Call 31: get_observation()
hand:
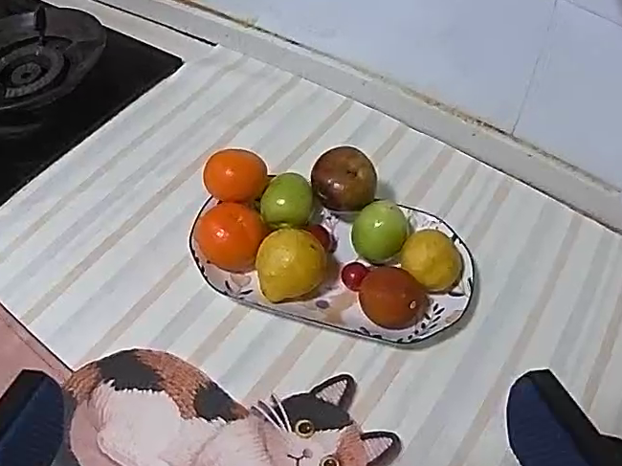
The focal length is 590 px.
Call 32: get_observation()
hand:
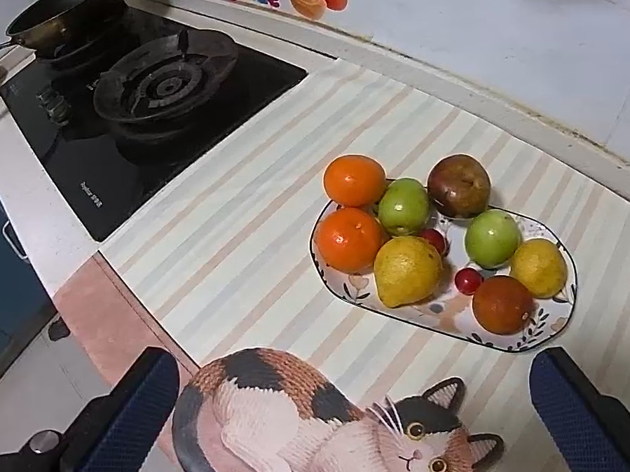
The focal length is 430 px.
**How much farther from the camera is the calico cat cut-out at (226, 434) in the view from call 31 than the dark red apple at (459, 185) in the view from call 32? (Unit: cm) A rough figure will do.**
6 cm

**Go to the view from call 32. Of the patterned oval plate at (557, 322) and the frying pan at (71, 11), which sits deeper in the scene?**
the frying pan

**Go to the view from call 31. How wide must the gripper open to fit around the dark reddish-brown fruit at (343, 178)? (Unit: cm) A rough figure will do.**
about 6 cm

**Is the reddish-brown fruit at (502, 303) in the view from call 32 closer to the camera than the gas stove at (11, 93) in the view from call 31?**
yes

